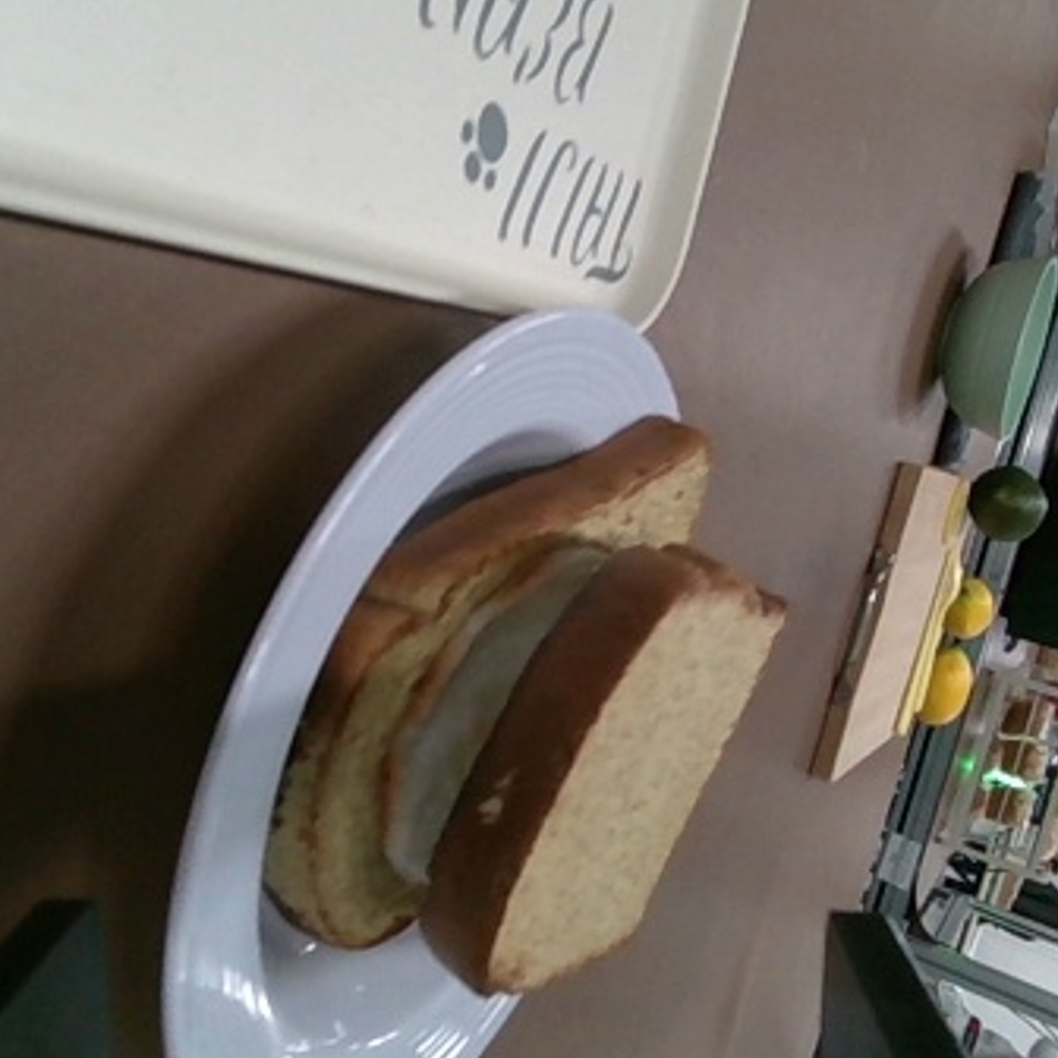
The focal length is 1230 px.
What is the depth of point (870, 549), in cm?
83.6
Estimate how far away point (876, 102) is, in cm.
55.6
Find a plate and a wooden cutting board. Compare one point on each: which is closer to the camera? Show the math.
Plate: pixel (313, 1053), depth ≈ 28.2 cm
Wooden cutting board: pixel (914, 568), depth ≈ 93.0 cm
Comparison: 28.2 < 93.0
Answer: plate
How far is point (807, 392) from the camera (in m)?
0.589
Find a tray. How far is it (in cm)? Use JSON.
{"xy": [382, 17], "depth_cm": 23.9}
